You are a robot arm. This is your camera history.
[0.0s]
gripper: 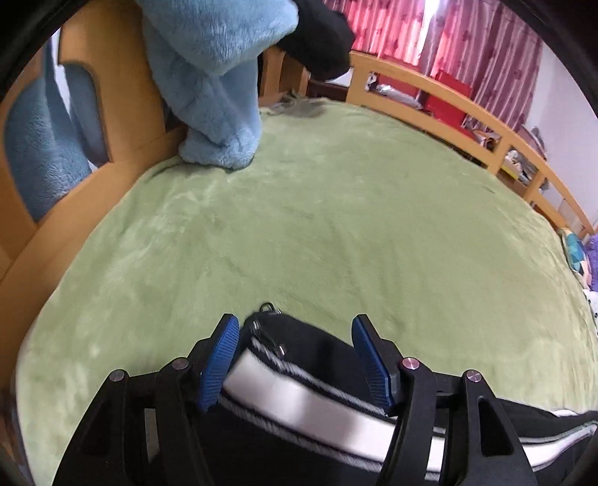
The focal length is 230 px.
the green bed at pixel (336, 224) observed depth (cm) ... 29
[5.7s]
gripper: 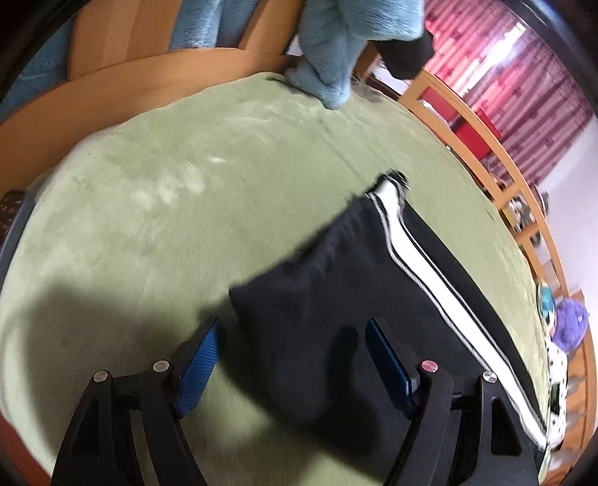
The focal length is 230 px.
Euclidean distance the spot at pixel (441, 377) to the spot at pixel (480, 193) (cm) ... 102
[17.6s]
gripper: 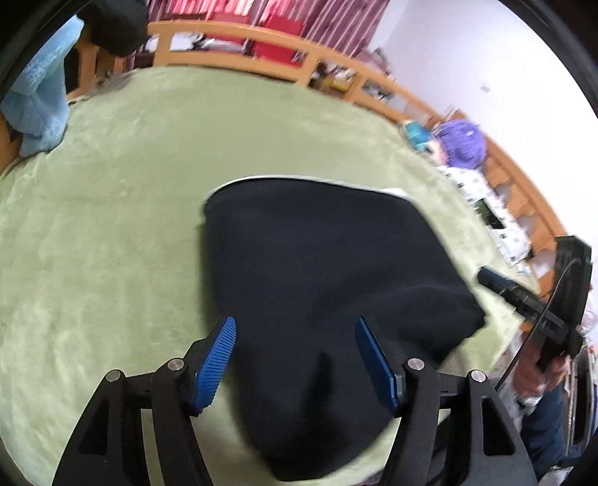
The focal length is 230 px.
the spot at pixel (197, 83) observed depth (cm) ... 57
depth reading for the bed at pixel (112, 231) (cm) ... 21
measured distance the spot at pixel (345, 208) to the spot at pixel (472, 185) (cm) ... 116
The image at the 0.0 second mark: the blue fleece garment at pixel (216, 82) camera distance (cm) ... 25
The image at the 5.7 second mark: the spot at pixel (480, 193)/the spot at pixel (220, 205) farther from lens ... spot at pixel (480, 193)
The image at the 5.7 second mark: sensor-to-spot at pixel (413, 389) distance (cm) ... 6
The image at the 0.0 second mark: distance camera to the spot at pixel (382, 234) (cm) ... 29
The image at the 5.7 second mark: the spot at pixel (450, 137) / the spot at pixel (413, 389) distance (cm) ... 110
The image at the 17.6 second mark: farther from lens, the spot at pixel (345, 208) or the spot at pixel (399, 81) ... spot at pixel (399, 81)
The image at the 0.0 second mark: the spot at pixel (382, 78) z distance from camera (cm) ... 135
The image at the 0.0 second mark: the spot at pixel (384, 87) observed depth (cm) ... 123
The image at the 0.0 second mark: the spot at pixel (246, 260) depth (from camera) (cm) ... 23
